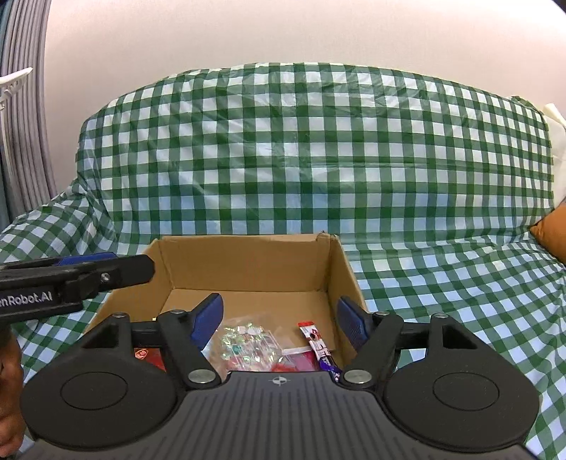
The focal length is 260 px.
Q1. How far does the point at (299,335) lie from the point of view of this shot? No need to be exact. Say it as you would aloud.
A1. three hundred thirty-six millimetres

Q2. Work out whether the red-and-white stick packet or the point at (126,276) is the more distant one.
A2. the red-and-white stick packet

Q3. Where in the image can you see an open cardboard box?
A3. (247,262)

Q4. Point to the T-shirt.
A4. not in frame

